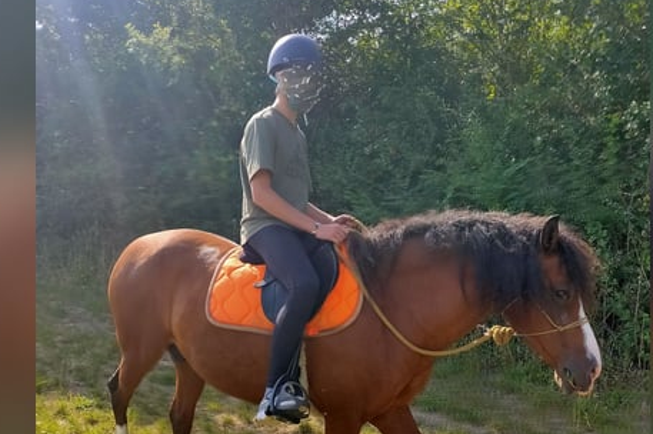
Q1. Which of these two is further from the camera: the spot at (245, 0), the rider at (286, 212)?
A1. The spot at (245, 0)

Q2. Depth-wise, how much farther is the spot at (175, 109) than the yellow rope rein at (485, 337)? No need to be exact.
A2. Around 1.3m

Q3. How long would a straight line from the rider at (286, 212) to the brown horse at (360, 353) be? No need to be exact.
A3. Around 0.6m

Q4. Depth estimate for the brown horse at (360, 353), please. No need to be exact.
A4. Around 2.9m

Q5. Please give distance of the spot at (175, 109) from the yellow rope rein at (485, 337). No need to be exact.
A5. Around 2.3m

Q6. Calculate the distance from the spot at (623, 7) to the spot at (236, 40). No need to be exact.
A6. Around 2.3m

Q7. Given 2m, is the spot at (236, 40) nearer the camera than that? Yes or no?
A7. No

